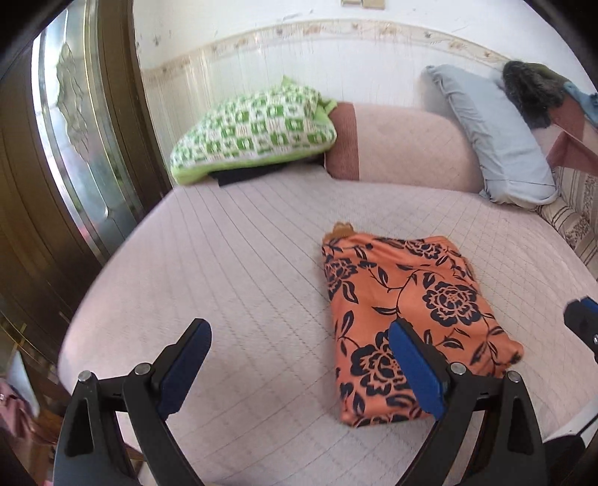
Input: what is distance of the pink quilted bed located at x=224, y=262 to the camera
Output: Roughly 391 mm.
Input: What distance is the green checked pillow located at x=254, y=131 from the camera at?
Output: Its depth is about 505 mm.
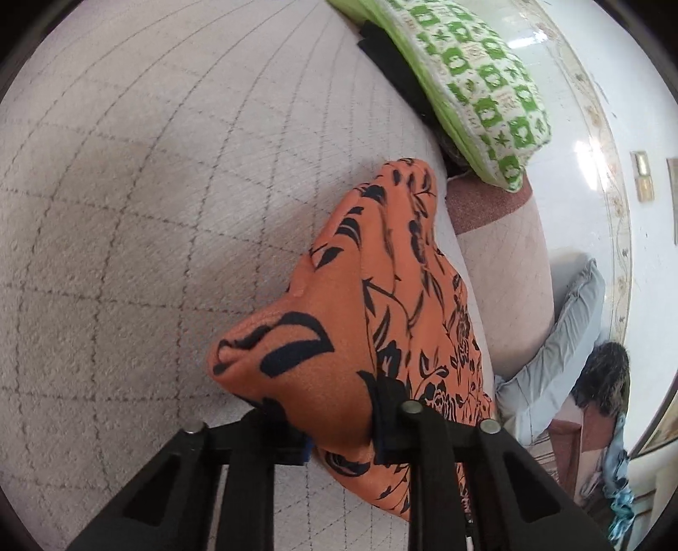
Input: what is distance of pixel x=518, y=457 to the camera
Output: Roughly 49 mm.
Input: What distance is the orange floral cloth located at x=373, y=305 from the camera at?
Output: Its depth is about 123 mm.
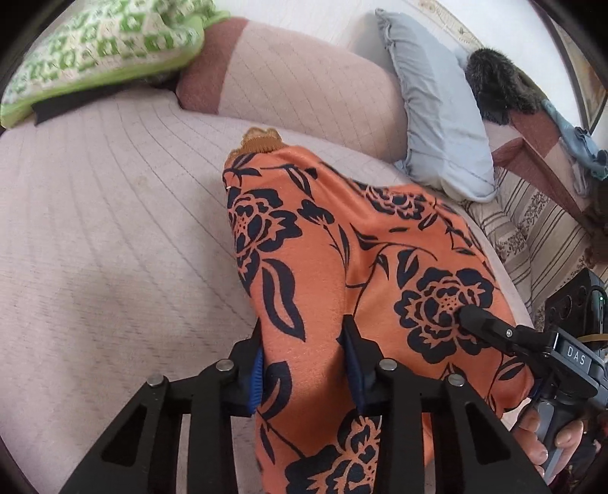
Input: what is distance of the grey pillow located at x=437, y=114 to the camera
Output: Roughly 337 mm.
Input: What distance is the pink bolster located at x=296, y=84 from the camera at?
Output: Its depth is about 348 mm.
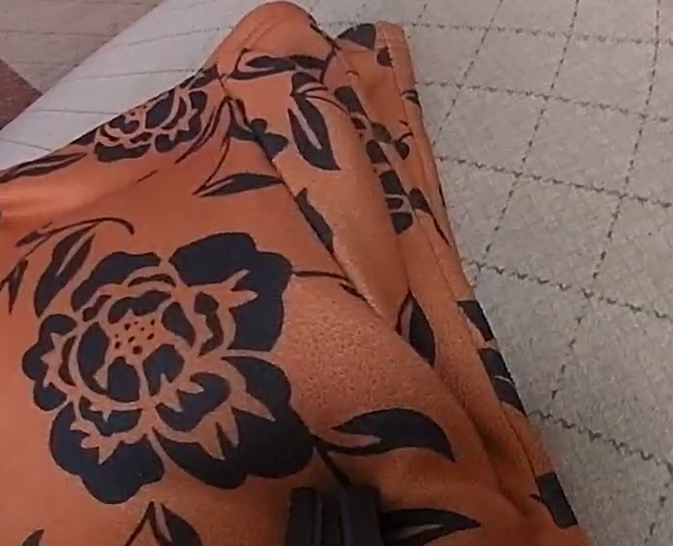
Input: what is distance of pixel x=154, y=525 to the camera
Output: Roughly 114 mm.
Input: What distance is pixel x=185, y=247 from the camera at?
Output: Its depth is about 148 mm.
